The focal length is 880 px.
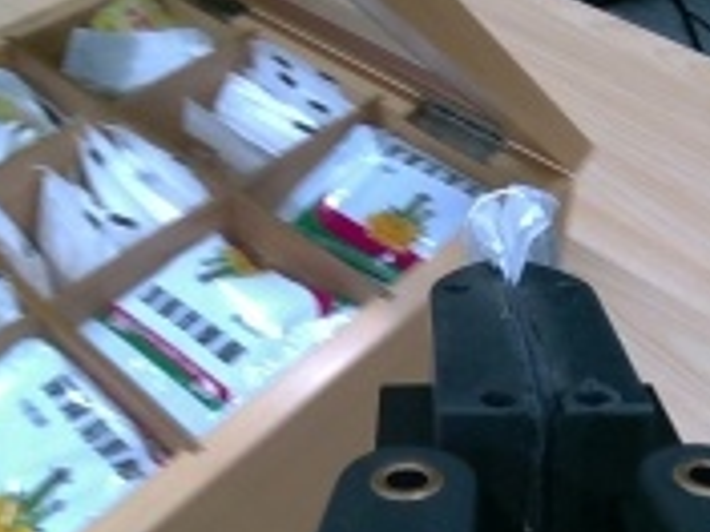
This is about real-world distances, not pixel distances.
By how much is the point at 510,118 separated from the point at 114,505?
153mm

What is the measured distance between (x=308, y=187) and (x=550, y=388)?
0.762 ft

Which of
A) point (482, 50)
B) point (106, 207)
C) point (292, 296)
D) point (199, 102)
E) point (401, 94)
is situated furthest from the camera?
point (199, 102)

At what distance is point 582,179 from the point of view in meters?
0.40

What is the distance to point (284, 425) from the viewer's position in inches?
8.98

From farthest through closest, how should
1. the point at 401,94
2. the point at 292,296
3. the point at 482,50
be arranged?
the point at 401,94, the point at 292,296, the point at 482,50

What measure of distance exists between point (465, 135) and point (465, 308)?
8.35 inches

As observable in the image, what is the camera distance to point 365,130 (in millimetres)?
316

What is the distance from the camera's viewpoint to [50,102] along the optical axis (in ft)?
1.14

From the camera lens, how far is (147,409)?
23.6 centimetres

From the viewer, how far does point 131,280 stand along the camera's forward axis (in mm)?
275

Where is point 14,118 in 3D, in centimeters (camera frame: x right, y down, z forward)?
(-12.7, -5.5, 34.0)

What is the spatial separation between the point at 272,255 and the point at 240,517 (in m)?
0.09

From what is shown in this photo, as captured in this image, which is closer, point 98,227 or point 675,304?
point 98,227

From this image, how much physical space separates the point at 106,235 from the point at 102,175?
27 millimetres

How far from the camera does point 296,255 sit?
28.1cm

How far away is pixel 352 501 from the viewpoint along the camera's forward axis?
6.9 centimetres

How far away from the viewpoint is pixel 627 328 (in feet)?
1.10

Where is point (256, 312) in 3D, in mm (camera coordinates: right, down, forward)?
(-28, 14, 261)

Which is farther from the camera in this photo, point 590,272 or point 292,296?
point 590,272

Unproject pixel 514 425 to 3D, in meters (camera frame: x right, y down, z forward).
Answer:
(0.014, 0.014, 0.078)

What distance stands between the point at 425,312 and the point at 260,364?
49mm

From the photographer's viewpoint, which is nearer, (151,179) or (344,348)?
(344,348)
